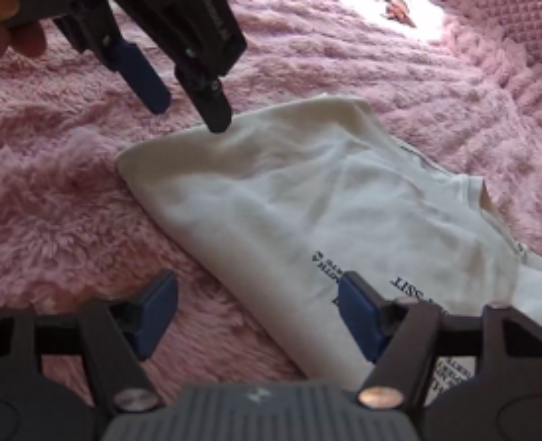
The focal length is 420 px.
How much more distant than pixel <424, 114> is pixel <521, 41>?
It's 0.947 m deeper.
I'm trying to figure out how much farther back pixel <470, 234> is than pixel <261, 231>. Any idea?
Roughly 0.106 m.
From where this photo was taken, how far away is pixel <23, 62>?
The depth is 0.253 m.
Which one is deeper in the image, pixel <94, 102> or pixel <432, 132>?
Pixel <432, 132> is further.
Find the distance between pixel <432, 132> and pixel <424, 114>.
Roughly 0.041 m in a straight line.
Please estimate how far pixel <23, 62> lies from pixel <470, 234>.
My estimate is 0.396 m.
